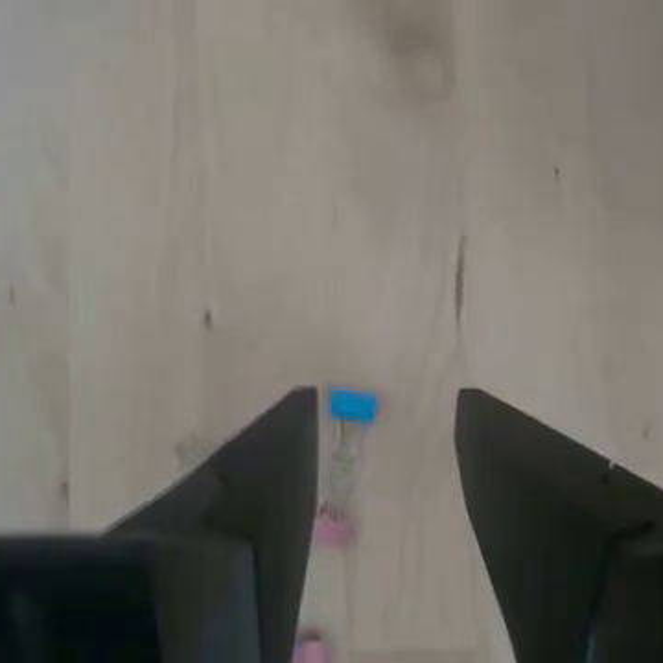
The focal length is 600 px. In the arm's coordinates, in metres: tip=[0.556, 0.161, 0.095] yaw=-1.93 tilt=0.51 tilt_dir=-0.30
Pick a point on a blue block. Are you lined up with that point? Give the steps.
Blue block: pixel (354, 404)
Where the gripper would land: (371, 429)
Error right in the picture: about -0.006 m
Error up in the picture: about 0.008 m
Picture right, in the arm's axes = (cos(yaw), sin(yaw)) = (cos(-1.93), sin(-1.93)) = (-0.352, -0.936)
Picture up, in the arm's axes = (-sin(yaw), cos(yaw)) = (0.936, -0.352)
Move = error right * picture right + error up * picture up = -0.006 * (-0.352, -0.936) + 0.008 * (0.936, -0.352) = (0.010, 0.003) m
Goal = tip + move = (0.556, 0.161) + (0.010, 0.003) = (0.566, 0.164) m
Distance to move = sqrt(0.010^2 + 0.003^2) = 0.010 m
Lined up (within 0.02 m)? 0.010 < 0.02, so yes
